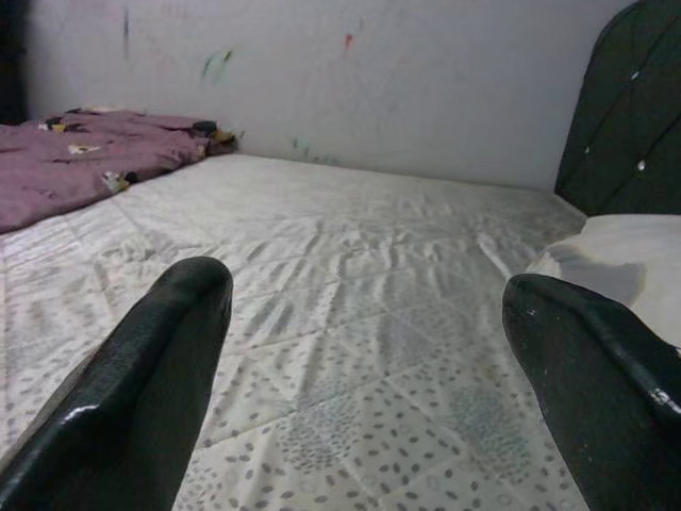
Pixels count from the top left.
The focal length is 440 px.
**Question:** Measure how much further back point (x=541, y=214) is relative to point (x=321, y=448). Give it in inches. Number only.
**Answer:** 29.2

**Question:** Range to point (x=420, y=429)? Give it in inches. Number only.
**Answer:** 14.6

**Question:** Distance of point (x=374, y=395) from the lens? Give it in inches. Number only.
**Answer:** 16.0

